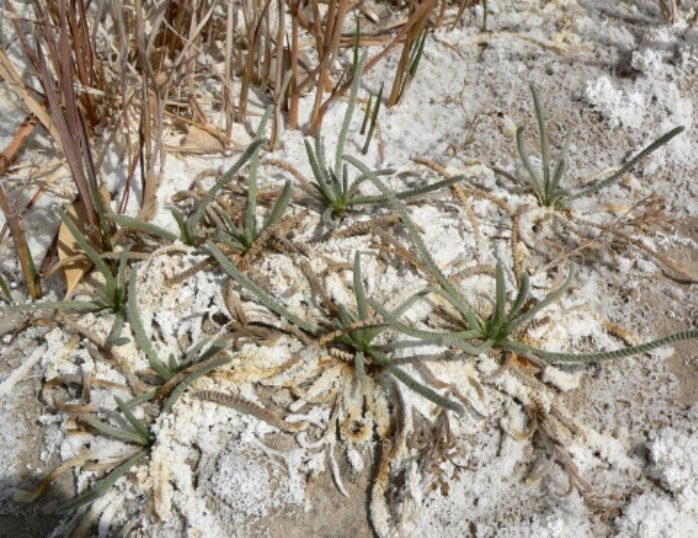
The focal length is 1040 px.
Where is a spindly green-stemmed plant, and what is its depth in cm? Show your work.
Pixel: (343, 329)
Edges: (210, 247), (463, 410)
Size in pixels = √((463 − 210)² + (410 − 247)²) = 301 px
Actual size ≈ 15.0 cm
Distance from the camera = focal length × actual size ÷ size in pixels = 1040 × 15.0 ÷ 301 = 51.8 cm
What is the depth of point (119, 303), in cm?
53.6
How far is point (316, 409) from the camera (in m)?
0.518
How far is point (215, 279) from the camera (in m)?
0.548
